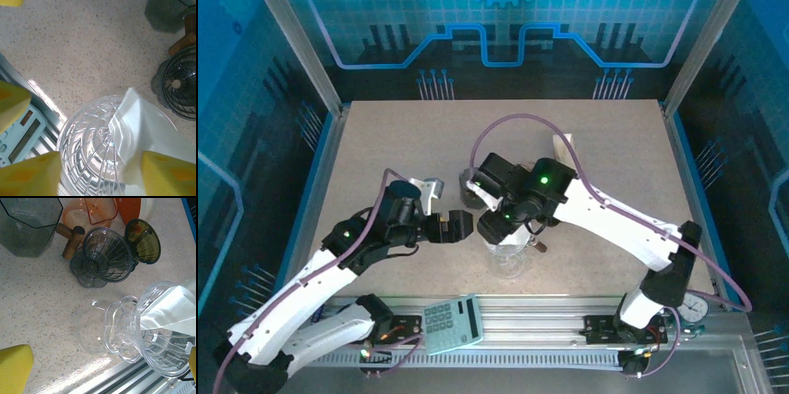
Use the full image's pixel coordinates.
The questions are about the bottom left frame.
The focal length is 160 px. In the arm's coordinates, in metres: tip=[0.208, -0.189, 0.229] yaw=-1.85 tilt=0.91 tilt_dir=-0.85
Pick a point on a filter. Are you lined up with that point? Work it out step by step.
Filter: pixel (177, 312)
Going straight down, the gripper lands at: (37, 342)
Gap right in the image ~ 0.087 m
Gap up in the image ~ 0.033 m
Image right, in the arm's axes = (cos(yaw), sin(yaw)) = (cos(-1.85), sin(-1.85)) = (-0.276, -0.961)
Image up, in the arm's axes = (-sin(yaw), cos(yaw)) = (0.961, -0.276)
Move = gap right * image right + gap up * image up = 0.087 * (-0.276, -0.961) + 0.033 * (0.961, -0.276) = (0.008, -0.093) m
Target = tip + move = (0.208, -0.189) + (0.008, -0.093) = (0.216, -0.282) m
Length of the move = sqrt(0.008**2 + (-0.093)**2) = 0.093 m
Lined up (within 0.02 m)? 0.093 >= 0.02, so no
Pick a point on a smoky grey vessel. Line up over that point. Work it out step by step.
Smoky grey vessel: pixel (24, 224)
Going straight down, the gripper lands at: (37, 342)
Gap right in the image ~ -0.050 m
Gap up in the image ~ 0.148 m
Image right, in the arm's axes = (cos(yaw), sin(yaw)) = (cos(-1.85), sin(-1.85)) = (-0.276, -0.961)
Image up, in the arm's axes = (-sin(yaw), cos(yaw)) = (0.961, -0.276)
Move = gap right * image right + gap up * image up = -0.050 * (-0.276, -0.961) + 0.148 * (0.961, -0.276) = (0.156, 0.007) m
Target = tip + move = (0.208, -0.189) + (0.156, 0.007) = (0.364, -0.182) m
Length of the move = sqrt(0.156**2 + 0.007**2) = 0.156 m
Lined up before moving (within 0.02 m)? 0.156 >= 0.02, so no
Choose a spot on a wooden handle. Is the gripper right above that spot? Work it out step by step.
Wooden handle: pixel (69, 239)
Going straight down, the gripper lands at: (37, 342)
Gap right in the image ~ 0.018 m
Gap up in the image ~ 0.166 m
Image right, in the arm's axes = (cos(yaw), sin(yaw)) = (cos(-1.85), sin(-1.85)) = (-0.276, -0.961)
Image up, in the arm's axes = (-sin(yaw), cos(yaw)) = (0.961, -0.276)
Move = gap right * image right + gap up * image up = 0.018 * (-0.276, -0.961) + 0.166 * (0.961, -0.276) = (0.155, -0.063) m
Target = tip + move = (0.208, -0.189) + (0.155, -0.063) = (0.363, -0.252) m
Length of the move = sqrt(0.155**2 + (-0.063)**2) = 0.167 m
Lined up (within 0.02 m)? 0.167 >= 0.02, so no
